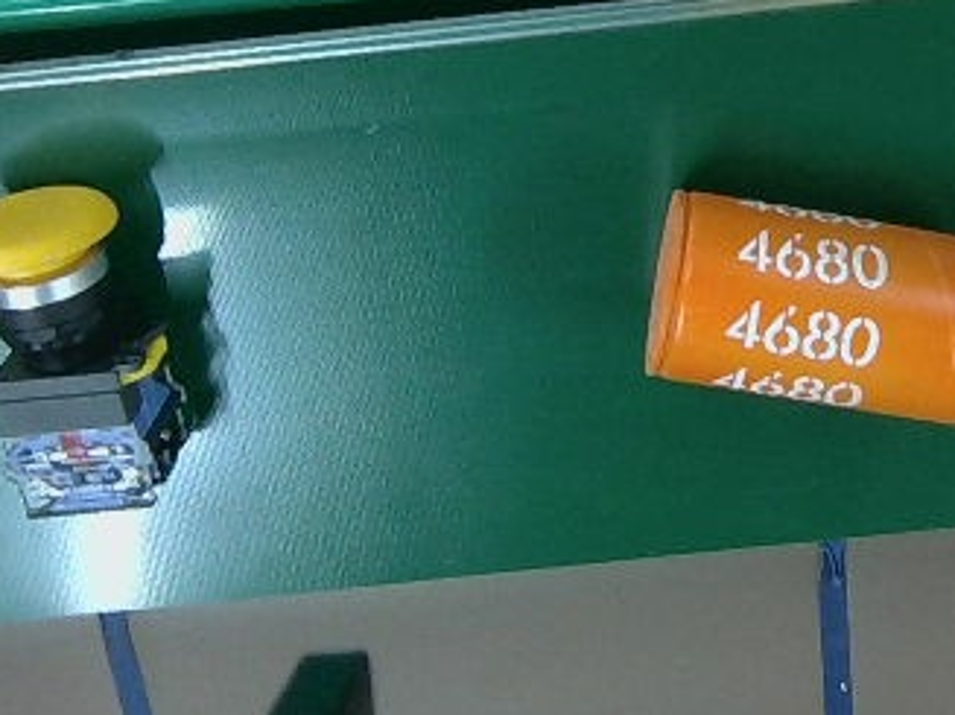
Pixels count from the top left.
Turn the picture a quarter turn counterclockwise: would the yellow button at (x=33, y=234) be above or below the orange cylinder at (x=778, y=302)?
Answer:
Below
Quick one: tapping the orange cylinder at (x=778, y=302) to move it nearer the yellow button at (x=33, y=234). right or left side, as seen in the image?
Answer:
Right
